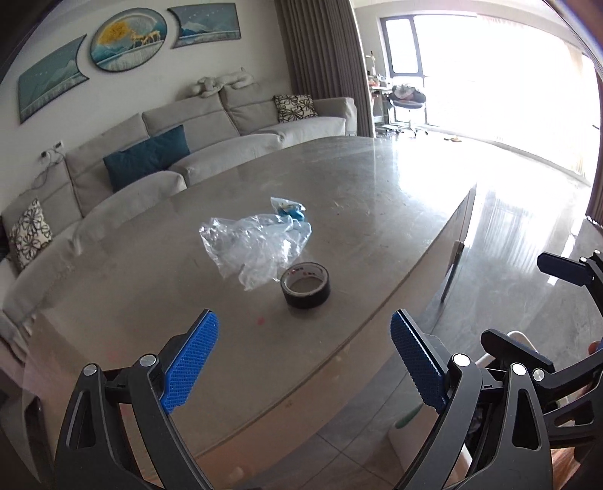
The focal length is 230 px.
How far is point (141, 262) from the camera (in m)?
0.34
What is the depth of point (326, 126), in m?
1.70
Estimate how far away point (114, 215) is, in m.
0.89
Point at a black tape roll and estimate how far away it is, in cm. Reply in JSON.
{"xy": [306, 300], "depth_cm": 21.0}
